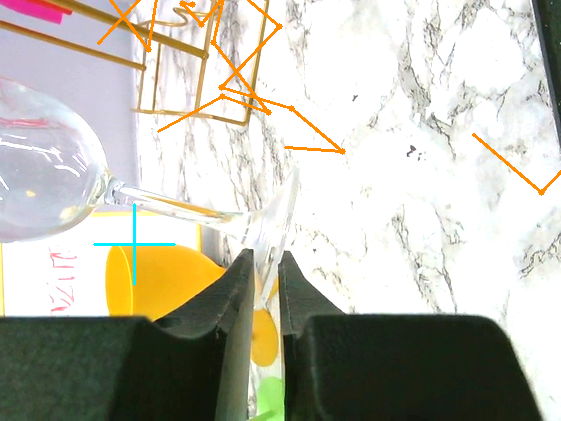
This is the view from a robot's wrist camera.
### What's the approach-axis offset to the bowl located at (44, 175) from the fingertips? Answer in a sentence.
Looking down the gripper's axis, the fingertips are behind the bowl located at (44, 175) by 31 millimetres.

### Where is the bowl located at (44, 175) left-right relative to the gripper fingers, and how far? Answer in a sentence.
The left-right offset of the bowl located at (44, 175) with respect to the end effector is 101 millimetres to the left.

